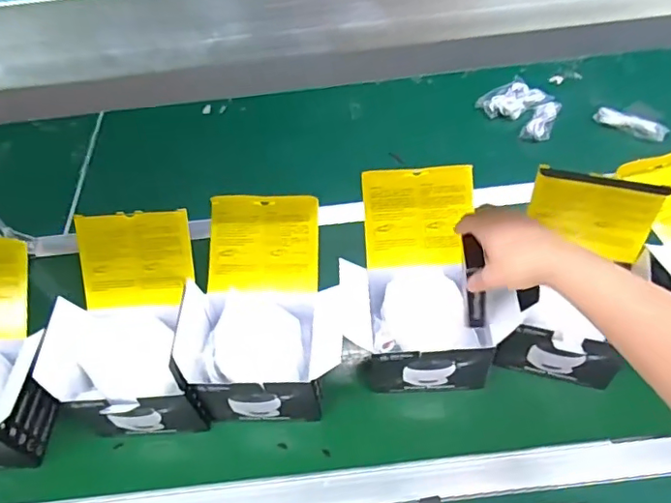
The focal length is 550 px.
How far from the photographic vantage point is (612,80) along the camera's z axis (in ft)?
3.50

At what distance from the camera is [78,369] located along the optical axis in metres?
0.66

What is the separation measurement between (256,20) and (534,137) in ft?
3.00

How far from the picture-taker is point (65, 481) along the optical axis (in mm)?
864

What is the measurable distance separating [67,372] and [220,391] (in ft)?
0.59

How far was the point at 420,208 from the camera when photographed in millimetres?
703

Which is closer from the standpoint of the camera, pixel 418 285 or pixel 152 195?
pixel 418 285

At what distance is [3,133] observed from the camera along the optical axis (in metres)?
1.04

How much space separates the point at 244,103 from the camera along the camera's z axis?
1086 mm

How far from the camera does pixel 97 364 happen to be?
2.227 ft

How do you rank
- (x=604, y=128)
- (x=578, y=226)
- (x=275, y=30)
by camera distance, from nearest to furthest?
(x=275, y=30) < (x=578, y=226) < (x=604, y=128)

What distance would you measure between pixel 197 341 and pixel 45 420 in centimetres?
22.7

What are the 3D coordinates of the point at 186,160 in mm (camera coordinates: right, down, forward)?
(-290, -178, 1070)

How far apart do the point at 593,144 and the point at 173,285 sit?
2.454ft

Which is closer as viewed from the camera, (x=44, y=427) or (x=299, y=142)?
(x=44, y=427)

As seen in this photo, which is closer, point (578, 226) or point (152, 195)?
point (578, 226)

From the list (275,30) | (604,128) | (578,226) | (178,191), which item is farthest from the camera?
(178,191)

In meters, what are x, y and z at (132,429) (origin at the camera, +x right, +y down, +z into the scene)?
(-0.258, 0.225, 0.697)

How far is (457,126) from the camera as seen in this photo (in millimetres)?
1034

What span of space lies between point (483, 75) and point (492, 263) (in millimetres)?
691

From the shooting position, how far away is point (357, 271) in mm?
698

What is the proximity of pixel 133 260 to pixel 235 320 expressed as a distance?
5.92 inches

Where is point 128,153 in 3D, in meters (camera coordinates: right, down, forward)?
(-0.389, -0.185, 1.033)
